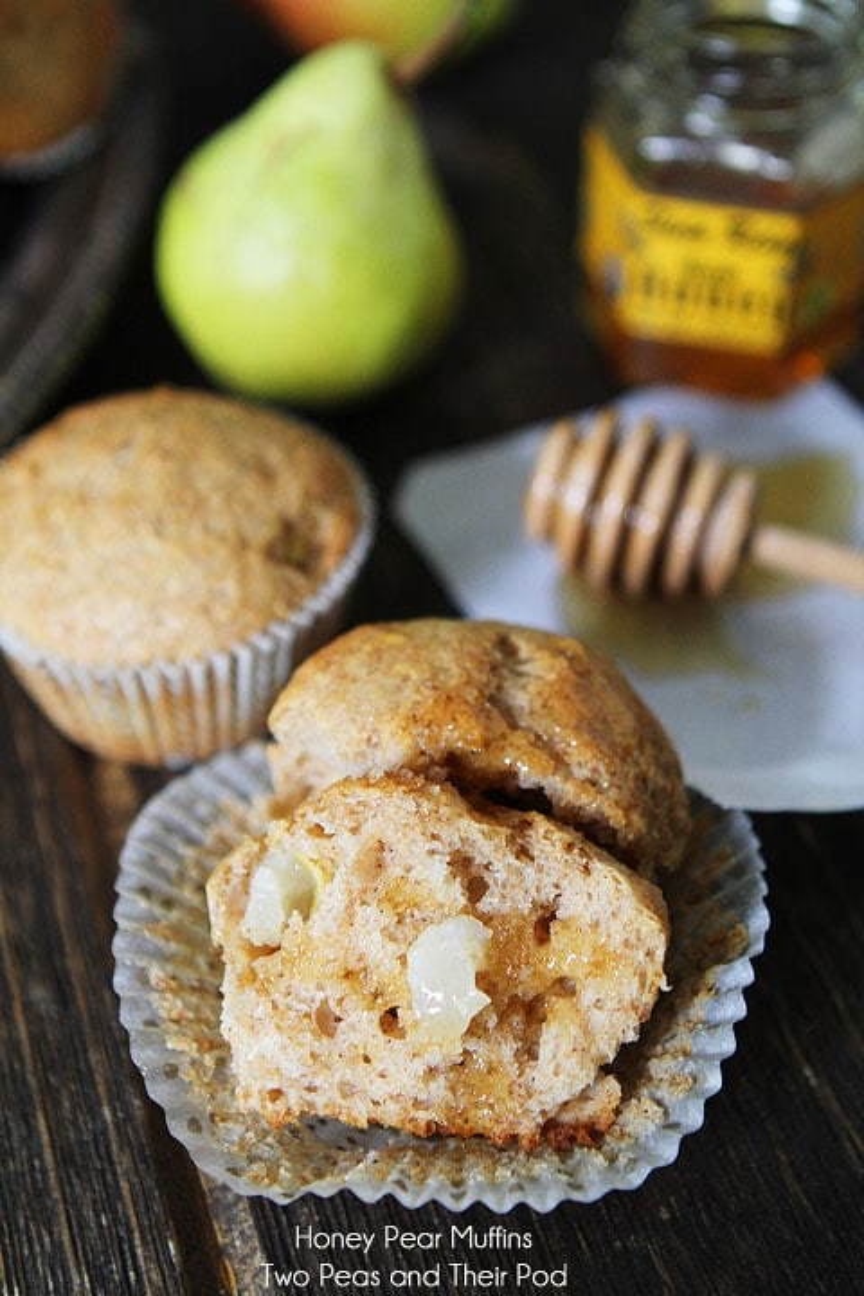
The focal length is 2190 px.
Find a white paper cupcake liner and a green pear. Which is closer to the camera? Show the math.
White paper cupcake liner: at (395, 1160), depth: about 34.4 cm
Green pear: at (310, 236), depth: about 47.0 cm
Comparison: 34.4 < 47.0
Closer: white paper cupcake liner
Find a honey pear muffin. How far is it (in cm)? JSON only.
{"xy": [434, 965], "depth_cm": 33.5}
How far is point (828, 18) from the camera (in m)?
0.491
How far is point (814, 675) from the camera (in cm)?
44.3
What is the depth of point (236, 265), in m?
0.476
